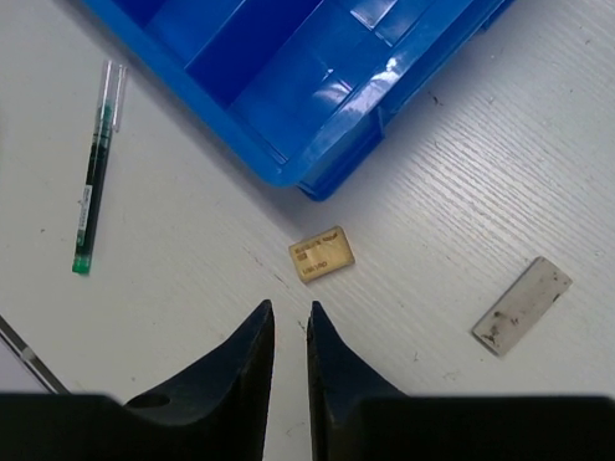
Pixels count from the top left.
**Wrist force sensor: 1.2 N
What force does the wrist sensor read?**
1.2 N

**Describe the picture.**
A dark two-fingered gripper is over a pale surface holding a pen with a clear cap, a small tan block, a greyish rectangular block and part of a blue plastic bin.

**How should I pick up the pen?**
Grip it gently across the middle of its barrel so it doesn't roll or slip.

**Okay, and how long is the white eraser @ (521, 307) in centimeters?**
5.5 cm

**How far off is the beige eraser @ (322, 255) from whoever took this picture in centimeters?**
27.8 cm

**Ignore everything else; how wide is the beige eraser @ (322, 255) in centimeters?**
2.3 cm

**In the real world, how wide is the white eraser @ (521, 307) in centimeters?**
2.1 cm

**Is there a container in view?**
Yes, part of one is visible at the top of the photo.

